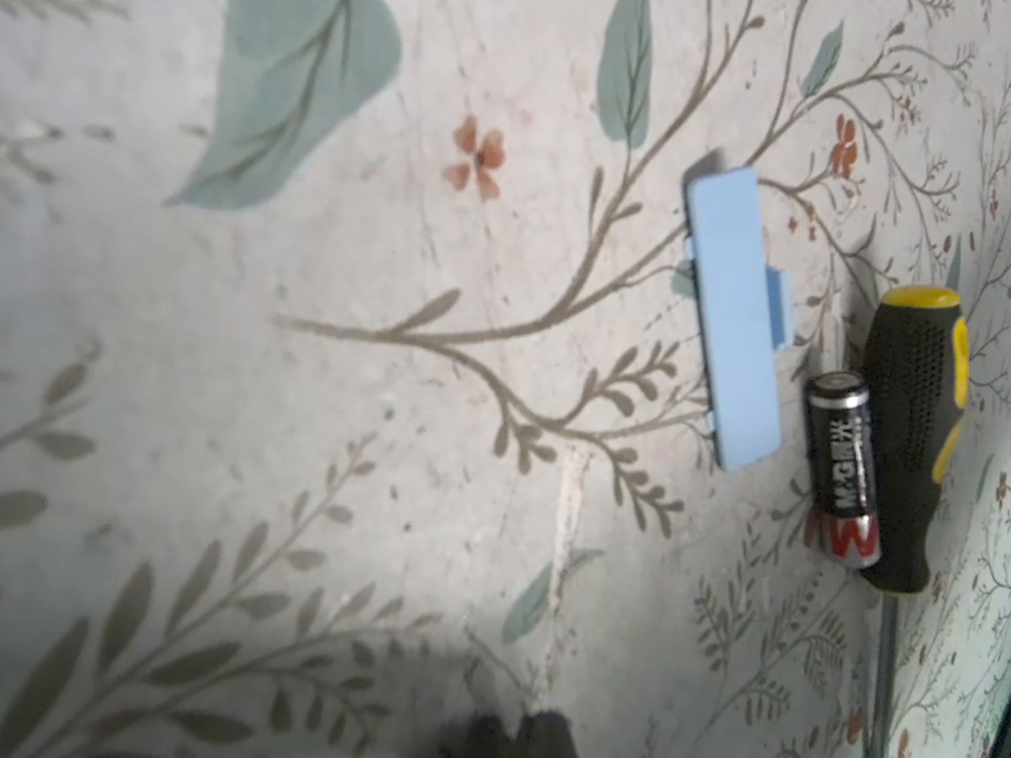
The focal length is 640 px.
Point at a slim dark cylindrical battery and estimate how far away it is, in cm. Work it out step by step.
Pixel: (842, 474)
Endpoints: (835, 371), (847, 559)
Size in pixels = √((847 − 835)² + (559 − 371)²) = 188 px
True size ≈ 4.6 cm
Distance from the camera = focal length × true size / size in pixels = 640 × 4.6 / 188 = 15.7 cm
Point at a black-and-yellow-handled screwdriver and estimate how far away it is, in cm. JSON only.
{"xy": [914, 448], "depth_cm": 16.3}
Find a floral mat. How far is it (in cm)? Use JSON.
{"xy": [93, 213], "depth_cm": 5.8}
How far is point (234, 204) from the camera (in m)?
0.066
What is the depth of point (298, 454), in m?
0.073
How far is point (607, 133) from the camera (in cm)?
10.3
